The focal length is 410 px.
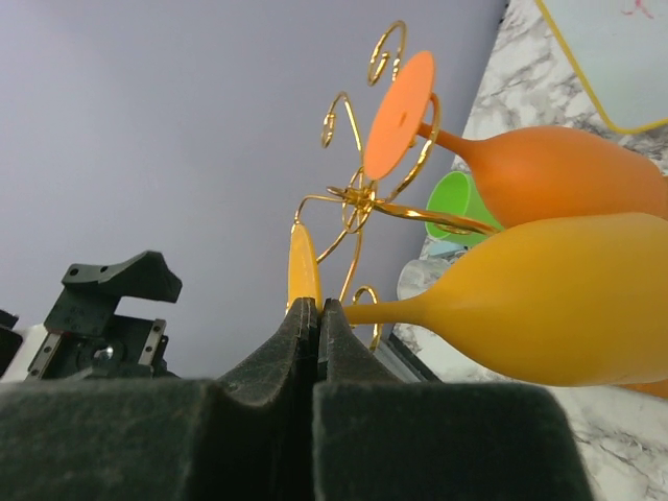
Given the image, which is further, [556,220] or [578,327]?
[556,220]

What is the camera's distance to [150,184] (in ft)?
2.282

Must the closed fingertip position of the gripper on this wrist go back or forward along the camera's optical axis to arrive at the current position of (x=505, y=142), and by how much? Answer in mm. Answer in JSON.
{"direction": "forward", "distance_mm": 92}

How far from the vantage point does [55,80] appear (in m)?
0.625

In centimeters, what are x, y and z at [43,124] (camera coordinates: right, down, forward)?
(-46.0, -20.2, 63.2)

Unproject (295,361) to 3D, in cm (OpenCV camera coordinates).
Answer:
(-0.9, 2.3, 8.7)

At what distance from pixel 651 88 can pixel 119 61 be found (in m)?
0.717

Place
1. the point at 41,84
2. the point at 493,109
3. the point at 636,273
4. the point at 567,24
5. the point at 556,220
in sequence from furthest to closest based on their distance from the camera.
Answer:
the point at 493,109 → the point at 41,84 → the point at 567,24 → the point at 556,220 → the point at 636,273

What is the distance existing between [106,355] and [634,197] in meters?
0.406

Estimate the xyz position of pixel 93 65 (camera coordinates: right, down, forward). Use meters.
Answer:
(-0.383, -0.296, 0.635)

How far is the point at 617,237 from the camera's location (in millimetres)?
133

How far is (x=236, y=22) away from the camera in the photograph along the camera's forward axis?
26.91 inches

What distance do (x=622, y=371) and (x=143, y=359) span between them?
0.343 metres

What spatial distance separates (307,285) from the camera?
6.04 inches

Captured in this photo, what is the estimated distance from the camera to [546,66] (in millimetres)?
624

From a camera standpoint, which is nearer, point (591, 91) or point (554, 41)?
point (591, 91)

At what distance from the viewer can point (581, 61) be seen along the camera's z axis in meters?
0.433

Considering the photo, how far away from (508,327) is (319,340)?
0.067m

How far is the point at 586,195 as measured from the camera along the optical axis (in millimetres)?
230

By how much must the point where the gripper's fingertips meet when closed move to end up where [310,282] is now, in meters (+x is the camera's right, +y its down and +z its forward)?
(-0.004, -0.009, 0.000)

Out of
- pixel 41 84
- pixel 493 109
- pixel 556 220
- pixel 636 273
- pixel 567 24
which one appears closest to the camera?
pixel 636 273

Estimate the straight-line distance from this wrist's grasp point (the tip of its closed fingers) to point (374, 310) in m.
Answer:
0.019

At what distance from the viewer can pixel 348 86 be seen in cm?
75.9

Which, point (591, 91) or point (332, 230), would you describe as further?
point (332, 230)

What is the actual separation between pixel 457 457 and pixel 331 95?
0.788m

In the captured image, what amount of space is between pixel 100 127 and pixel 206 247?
0.257m

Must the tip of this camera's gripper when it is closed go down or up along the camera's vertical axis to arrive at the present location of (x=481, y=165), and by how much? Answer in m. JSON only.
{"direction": "up", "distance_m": 0.072}
